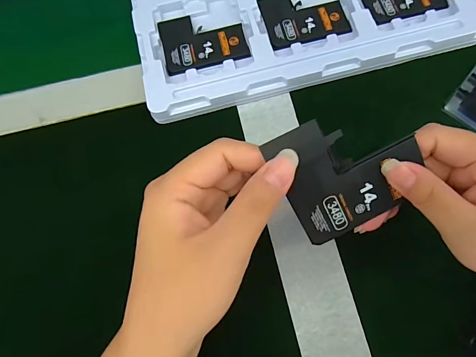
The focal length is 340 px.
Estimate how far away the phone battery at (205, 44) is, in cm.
32.4
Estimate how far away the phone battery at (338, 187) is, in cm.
18.4
